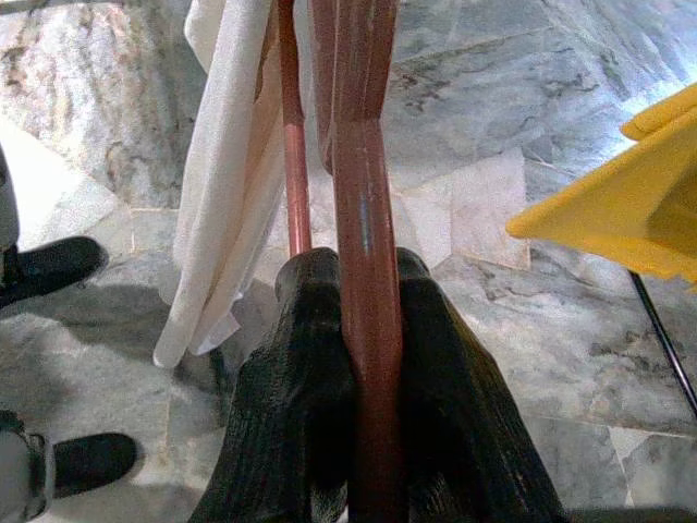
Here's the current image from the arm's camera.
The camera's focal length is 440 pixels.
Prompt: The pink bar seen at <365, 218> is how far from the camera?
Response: around 0.07 m

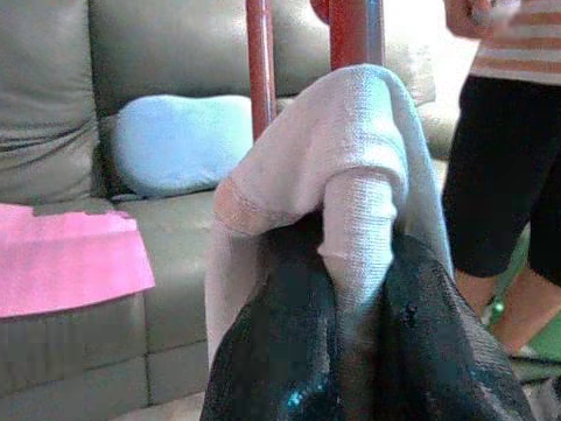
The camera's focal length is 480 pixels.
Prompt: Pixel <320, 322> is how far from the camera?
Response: around 0.06 m

